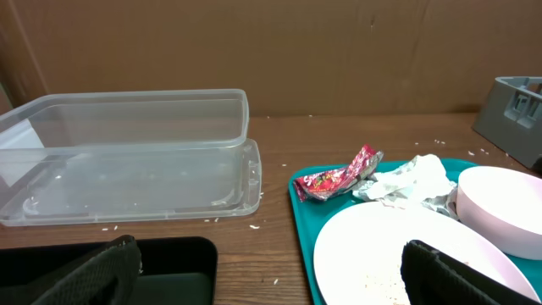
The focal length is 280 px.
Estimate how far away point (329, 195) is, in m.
0.35
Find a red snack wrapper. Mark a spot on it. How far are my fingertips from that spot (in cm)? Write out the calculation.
Where the fingertips would meet: at (268, 251), depth ≈ 9.5 cm
Red snack wrapper: at (339, 180), depth ≈ 36.5 cm
Forward = object depth - fingertip depth = 36.5 - 9.5 = 27.0 cm
Right of the fingertips ≈ 9.0 cm
Down from the fingertips ≈ 0.1 cm
Distance = √(forward² + right² + down²) = √(27.0² + 9.0² + 0.1²) = 28.5 cm
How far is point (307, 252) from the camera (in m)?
0.29
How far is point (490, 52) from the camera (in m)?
0.57
